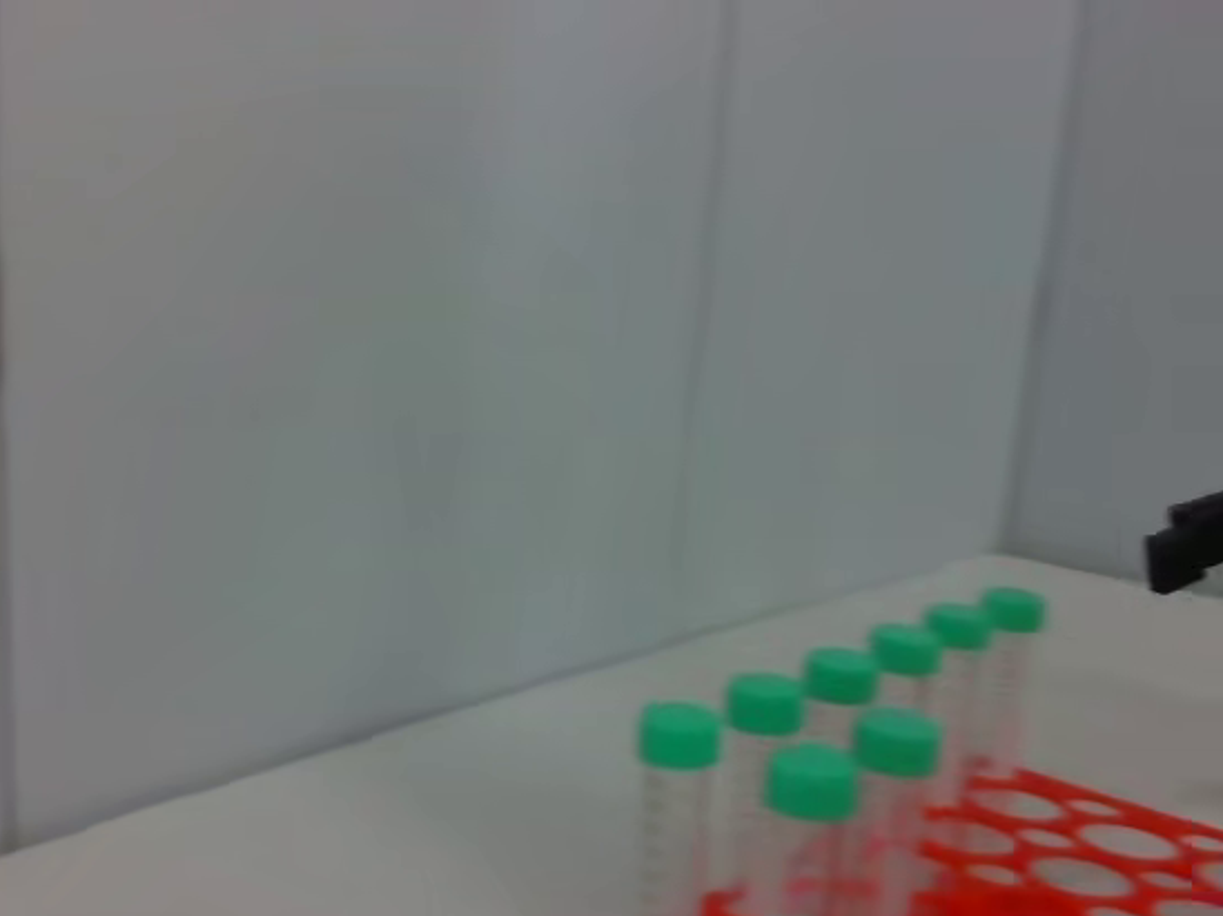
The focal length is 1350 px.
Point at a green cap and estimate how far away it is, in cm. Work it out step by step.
Position in the image: (809, 774)
Endpoints: (767, 782), (856, 782)
Size in pixels = 856 − 767 = 89 px
Actual size ≈ 2.0 cm
Distance = focal length × actual size / size in pixels = 1350 × 2.0 / 89 = 30.3 cm
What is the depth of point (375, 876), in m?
0.499
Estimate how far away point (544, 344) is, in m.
0.644
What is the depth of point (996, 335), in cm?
93.5
